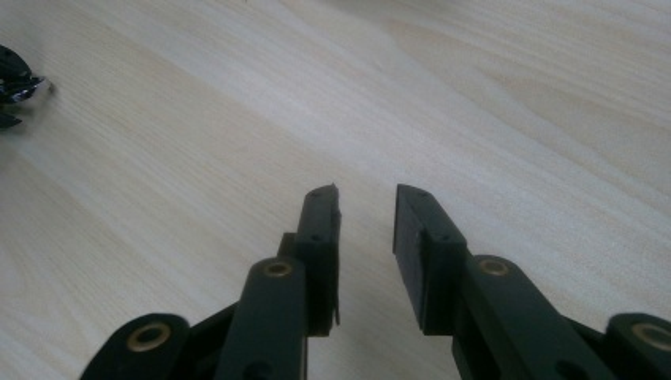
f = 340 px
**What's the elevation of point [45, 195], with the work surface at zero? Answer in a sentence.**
Its height is 0.0 centimetres.

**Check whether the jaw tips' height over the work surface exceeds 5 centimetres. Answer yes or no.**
No

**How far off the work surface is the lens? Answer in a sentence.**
The camera is at 13.8 centimetres.

